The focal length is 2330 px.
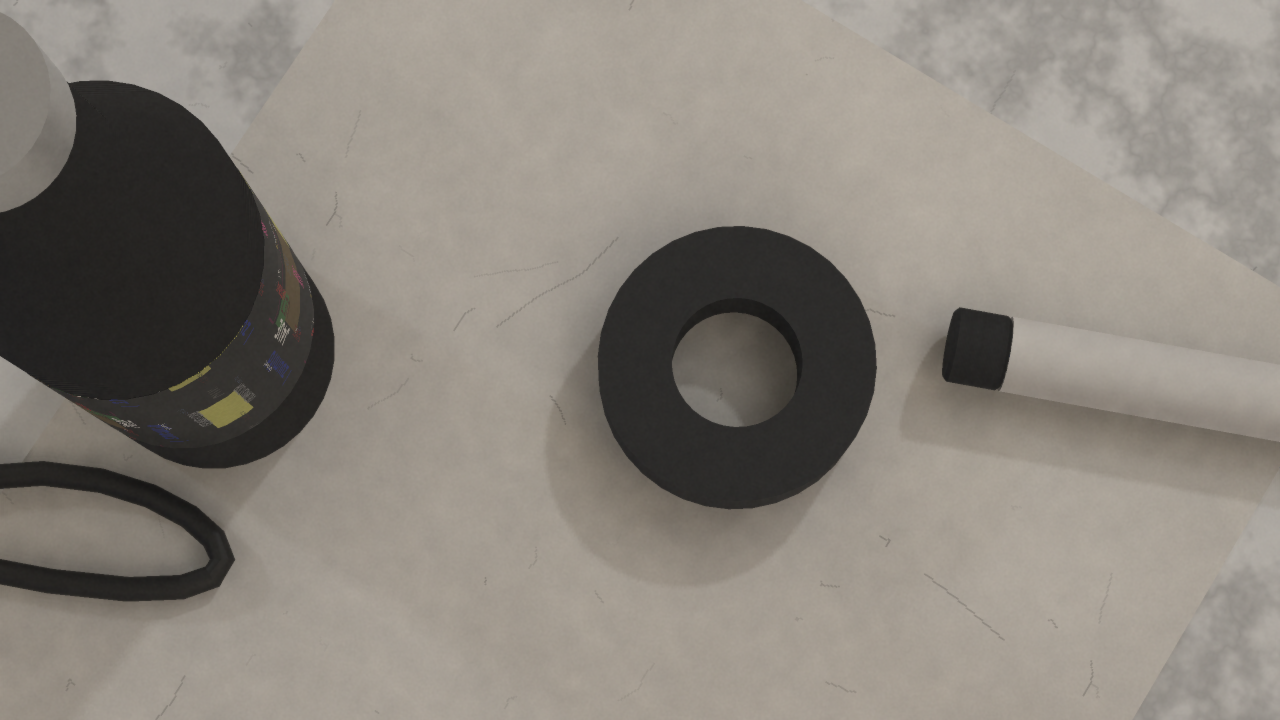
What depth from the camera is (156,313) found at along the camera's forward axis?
435 mm

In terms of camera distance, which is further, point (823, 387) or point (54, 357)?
point (823, 387)

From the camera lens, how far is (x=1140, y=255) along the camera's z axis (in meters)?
0.59

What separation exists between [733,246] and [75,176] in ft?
0.73

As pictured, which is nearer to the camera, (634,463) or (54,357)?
(54,357)

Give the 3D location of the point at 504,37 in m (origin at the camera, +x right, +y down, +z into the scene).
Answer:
(-0.035, -0.083, 0.602)

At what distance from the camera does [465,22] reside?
0.60 m

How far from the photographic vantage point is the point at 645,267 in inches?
22.54

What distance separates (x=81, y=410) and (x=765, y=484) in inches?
6.82

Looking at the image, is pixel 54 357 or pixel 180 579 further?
pixel 180 579

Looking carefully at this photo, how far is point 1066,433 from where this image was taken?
585 millimetres

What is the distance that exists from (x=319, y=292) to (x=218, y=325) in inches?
5.09

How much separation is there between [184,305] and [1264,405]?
0.27 m

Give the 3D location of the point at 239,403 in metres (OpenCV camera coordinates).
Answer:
(-0.089, 0.010, 0.515)

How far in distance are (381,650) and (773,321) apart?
0.418ft

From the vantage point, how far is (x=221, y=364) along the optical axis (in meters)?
0.48

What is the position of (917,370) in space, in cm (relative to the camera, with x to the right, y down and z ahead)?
(7.0, 0.3, 58.8)

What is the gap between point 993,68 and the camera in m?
0.60

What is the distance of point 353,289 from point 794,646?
0.14 m

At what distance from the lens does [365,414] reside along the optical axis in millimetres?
585

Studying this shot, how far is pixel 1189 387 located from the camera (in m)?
0.57
